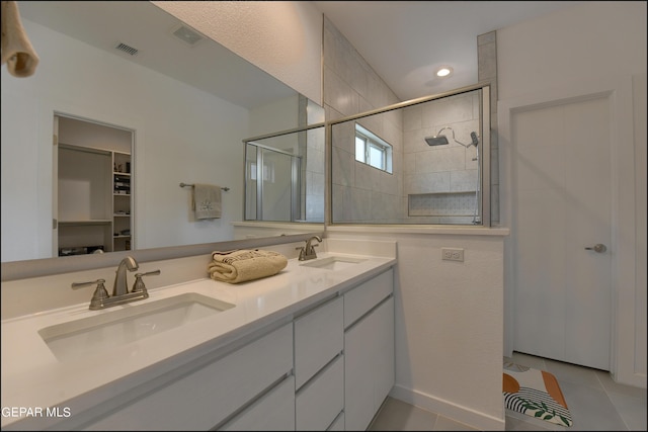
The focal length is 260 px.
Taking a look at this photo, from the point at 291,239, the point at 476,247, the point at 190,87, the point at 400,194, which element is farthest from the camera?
the point at 400,194

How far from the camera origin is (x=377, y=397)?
1.21 m

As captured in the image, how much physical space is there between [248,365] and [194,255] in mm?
557

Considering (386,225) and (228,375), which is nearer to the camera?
(228,375)

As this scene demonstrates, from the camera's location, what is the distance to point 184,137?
0.99 meters

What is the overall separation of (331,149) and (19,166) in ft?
4.89

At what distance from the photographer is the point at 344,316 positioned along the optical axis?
1023mm

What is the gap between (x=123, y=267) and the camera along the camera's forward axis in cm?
76

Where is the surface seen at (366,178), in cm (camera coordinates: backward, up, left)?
(-208, 30, -34)

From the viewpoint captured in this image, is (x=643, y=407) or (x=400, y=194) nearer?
(x=643, y=407)

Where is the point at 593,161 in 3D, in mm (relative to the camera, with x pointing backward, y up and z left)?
(-531, 112, -550)

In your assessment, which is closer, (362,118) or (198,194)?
(198,194)

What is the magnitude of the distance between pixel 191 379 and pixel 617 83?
0.97 metres

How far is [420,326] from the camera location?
137cm

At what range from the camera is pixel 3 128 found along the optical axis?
569 millimetres

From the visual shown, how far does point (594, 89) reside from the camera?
1.71 ft

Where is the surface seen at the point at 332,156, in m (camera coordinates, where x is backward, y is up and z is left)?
(-1.85, 0.42, -0.06)

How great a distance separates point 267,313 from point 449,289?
983 millimetres

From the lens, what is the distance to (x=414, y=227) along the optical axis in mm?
1413

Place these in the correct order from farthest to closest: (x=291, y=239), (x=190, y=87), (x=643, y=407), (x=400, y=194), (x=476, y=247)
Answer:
(x=400, y=194) → (x=291, y=239) → (x=476, y=247) → (x=190, y=87) → (x=643, y=407)

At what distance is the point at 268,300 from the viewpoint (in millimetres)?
771

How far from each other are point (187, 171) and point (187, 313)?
1.70 ft

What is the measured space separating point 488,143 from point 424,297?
2.61 feet
